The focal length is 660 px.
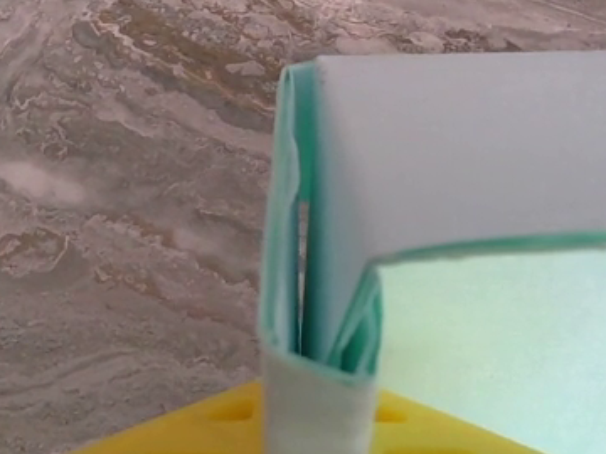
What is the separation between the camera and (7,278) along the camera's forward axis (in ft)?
0.690

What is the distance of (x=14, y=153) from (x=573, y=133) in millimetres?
202

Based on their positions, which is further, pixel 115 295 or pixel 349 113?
pixel 115 295

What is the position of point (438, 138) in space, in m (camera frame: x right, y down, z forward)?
(0.016, -0.011, 0.079)

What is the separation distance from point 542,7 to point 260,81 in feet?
0.574

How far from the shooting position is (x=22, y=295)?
0.685 feet

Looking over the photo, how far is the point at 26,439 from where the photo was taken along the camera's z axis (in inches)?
7.53

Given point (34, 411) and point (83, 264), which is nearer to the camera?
point (34, 411)

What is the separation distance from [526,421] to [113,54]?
21.4cm

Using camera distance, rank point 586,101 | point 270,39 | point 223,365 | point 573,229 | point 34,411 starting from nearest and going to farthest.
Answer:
1. point 573,229
2. point 586,101
3. point 34,411
4. point 223,365
5. point 270,39

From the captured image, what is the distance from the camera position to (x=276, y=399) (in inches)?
2.48

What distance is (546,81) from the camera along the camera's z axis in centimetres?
9.2

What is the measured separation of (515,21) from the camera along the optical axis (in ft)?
1.104

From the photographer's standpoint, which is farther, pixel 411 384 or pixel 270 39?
pixel 270 39

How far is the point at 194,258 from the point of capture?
0.230 meters

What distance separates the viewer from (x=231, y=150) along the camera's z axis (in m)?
0.254

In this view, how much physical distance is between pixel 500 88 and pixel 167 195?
6.56 inches

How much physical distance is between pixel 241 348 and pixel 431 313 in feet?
0.437

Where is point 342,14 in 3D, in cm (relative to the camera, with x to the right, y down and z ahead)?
(1.9, -10.1, 30.6)

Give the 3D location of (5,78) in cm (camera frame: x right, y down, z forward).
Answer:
(-11.2, -5.6, 24.3)

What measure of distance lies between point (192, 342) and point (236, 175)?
6.6 cm

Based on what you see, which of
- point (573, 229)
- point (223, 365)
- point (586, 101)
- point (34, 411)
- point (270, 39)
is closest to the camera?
point (573, 229)

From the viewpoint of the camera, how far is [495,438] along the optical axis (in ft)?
0.244
